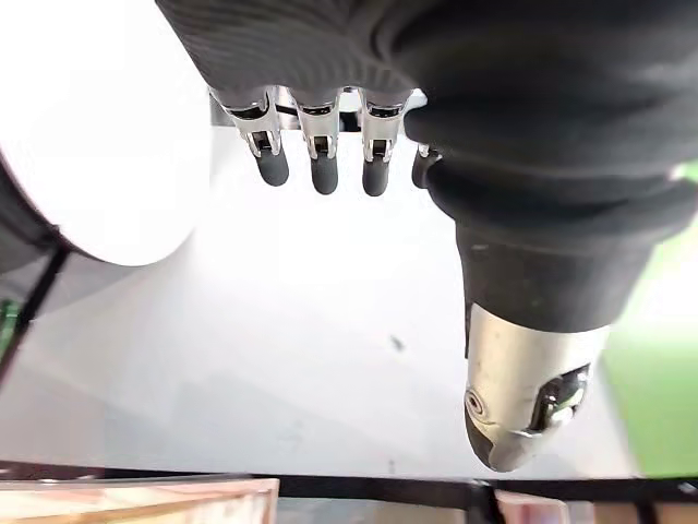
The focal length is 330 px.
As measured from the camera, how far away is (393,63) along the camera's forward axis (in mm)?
64

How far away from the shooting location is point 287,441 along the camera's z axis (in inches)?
23.83

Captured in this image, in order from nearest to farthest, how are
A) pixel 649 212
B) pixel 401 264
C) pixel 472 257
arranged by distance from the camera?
pixel 649 212 < pixel 472 257 < pixel 401 264

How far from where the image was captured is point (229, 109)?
11.1 cm

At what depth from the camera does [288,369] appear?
666mm

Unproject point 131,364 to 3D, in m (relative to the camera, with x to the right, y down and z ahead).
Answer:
(-0.471, 0.191, 0.685)

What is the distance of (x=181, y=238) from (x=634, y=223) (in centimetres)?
91.4

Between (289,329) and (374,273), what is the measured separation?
0.775ft

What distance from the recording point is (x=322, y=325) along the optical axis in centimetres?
72.3

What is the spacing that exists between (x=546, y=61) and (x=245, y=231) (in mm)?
879

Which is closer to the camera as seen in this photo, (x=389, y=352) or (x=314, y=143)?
(x=314, y=143)

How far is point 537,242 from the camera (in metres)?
0.07

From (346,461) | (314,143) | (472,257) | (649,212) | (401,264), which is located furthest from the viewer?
(401,264)

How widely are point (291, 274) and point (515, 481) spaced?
0.59 m

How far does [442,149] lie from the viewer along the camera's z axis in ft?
0.23

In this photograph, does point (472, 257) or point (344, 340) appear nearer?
point (472, 257)

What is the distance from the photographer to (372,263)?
806mm

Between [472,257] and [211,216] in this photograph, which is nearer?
[472,257]

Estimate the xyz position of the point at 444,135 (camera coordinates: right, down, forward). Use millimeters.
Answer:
(17, -27, 66)

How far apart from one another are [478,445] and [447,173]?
11.2 cm

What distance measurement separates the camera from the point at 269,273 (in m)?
0.80

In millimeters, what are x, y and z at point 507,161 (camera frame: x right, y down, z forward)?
(27, -20, 60)

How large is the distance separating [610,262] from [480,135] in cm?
3.8
